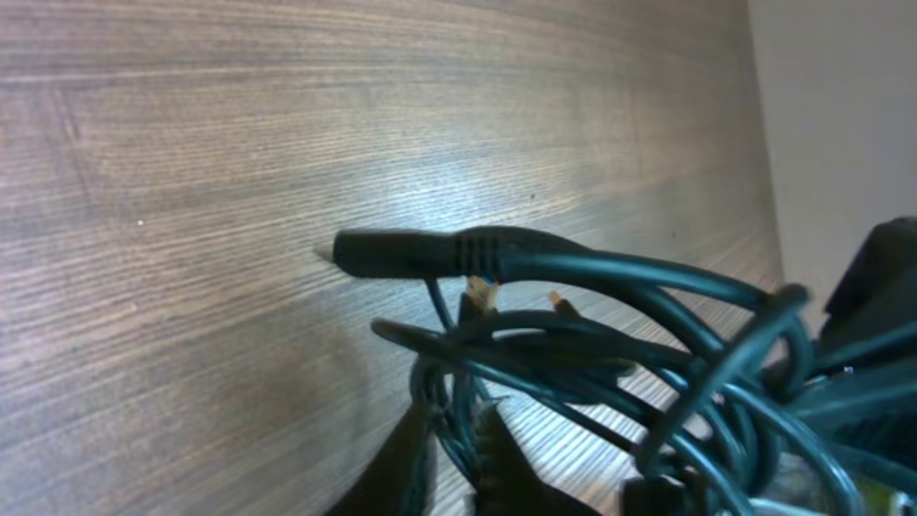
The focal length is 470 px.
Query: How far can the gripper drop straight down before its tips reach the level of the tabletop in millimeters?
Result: 145 millimeters
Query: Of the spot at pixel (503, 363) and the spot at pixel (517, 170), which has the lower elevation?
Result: the spot at pixel (517, 170)
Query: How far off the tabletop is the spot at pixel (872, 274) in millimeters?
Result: 194 millimeters
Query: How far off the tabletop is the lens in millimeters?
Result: 218 millimeters
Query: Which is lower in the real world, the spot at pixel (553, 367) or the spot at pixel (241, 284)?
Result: the spot at pixel (241, 284)
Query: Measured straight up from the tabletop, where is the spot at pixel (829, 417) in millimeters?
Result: 190 millimeters
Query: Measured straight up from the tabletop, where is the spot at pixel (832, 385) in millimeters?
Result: 191 millimeters
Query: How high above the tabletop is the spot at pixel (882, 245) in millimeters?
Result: 198 millimeters
